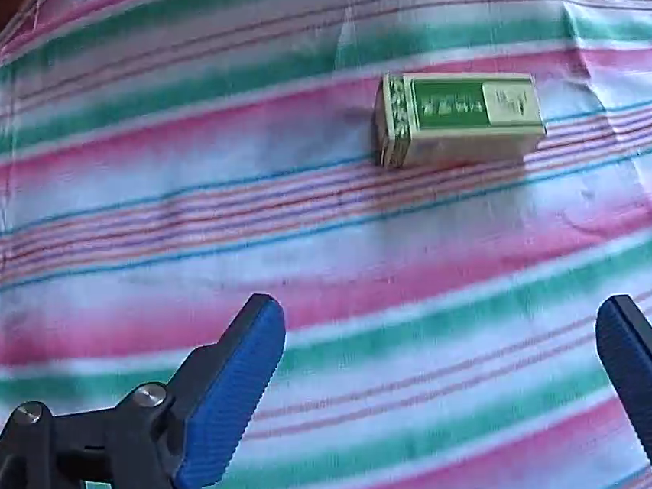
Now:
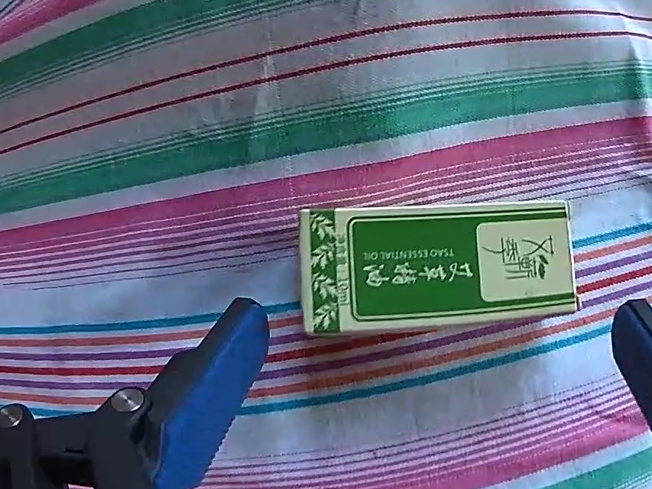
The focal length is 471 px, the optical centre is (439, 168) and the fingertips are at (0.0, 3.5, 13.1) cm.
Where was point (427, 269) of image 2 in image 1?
[457, 105]
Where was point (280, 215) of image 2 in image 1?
[357, 101]
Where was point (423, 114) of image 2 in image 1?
[442, 40]
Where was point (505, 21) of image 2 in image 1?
out of view
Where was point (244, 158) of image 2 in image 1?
[331, 67]
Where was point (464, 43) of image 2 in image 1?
[463, 1]
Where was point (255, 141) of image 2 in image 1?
[339, 57]
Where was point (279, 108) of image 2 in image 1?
[355, 37]
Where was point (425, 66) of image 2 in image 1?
[441, 14]
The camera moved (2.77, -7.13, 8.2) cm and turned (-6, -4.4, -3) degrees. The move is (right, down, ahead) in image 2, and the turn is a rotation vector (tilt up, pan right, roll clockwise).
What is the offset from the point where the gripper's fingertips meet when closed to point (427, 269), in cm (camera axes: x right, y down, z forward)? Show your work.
Match in image 1: (457, 105)
Lens distortion: small
Without the rotation = (457, 105) rotated by (6, 4.4, 3) degrees = (499, 55)
Parallax in y = 55 - 269 = -214 px
Pixels from centre = 55 - 168 = -113 px
Depth = (focal length * move down - pixels from centre * move ahead) / parallax = (471 * (-7.13) - (-113) * 8.2) / (-214) = (-3358.23 - (-926.6)) / (-214) = -2431.63 / (-214) = 11.4 cm
Right of the camera = (x - centre x) * depth / focal length = (427 - 439) * 11.4 / 471 = -0.3 cm
Down from the camera = (y - centre y) * depth / focal length = (269 - 168) * 11.4 / 471 = 2.4 cm
From the fingertips = (right, down, depth) - fingertips = (-0.3, 2.4, 11.4) - (0.0, 3.5, 13.1) = (-0.3, -1.1, -1.7) cm
Would the fingertips close on that exact spot? maybe
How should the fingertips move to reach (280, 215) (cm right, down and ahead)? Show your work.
Match in image 1: (357, 101)
Lens distortion: small
Without the rotation = (357, 101) rotated by (6, 4.4, 3) degrees = (397, 47)
Parallax in y = 47 - 215 = -168 px
Pixels from centre = 47 - 168 = -121 px
Depth = (focal length * move down - pixels from centre * move ahead) / parallax = (471 * (-7.13) - (-121) * 8.2) / (-168) = (-3358.23 - (-992.2)) / (-168) = -2366.03 / (-168) = 14.1 cm
Right of the camera ~ -4.9 cm
Down from the camera ~ 1.5 cm
From the fingertips = (right, down, depth) - fingertips = (-4.9, 1.5, 14.1) - (0.0, 3.5, 13.1) = (-4.9, -2.0, 1.0) cm
Would the fingertips close on that exact spot? no
